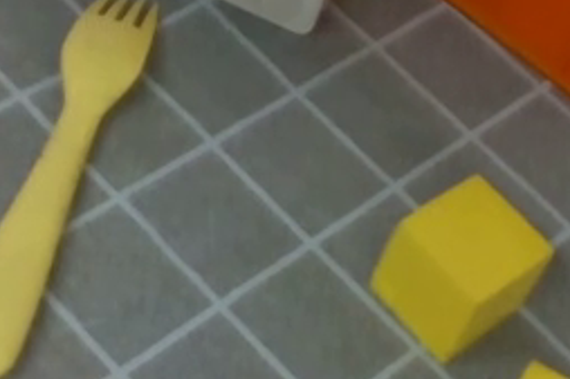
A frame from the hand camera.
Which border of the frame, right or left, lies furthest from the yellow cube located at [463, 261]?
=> left
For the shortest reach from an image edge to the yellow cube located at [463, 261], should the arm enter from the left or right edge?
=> right
